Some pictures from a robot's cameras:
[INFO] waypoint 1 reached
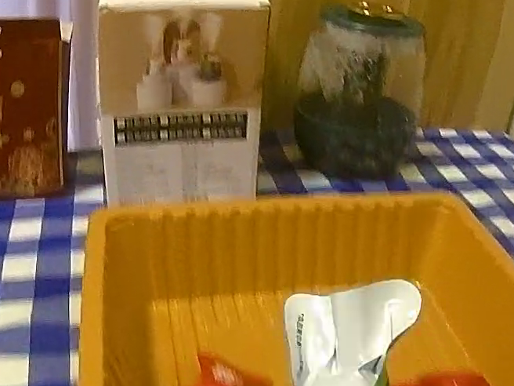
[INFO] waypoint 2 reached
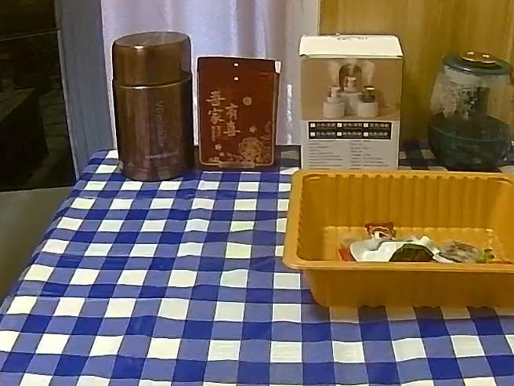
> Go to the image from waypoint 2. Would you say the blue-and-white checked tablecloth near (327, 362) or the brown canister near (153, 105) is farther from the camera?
When the blue-and-white checked tablecloth near (327, 362) and the brown canister near (153, 105) are compared by camera distance, the farther is the brown canister.
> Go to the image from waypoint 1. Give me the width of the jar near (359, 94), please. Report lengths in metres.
For the jar near (359, 94), the width is 0.125 m.
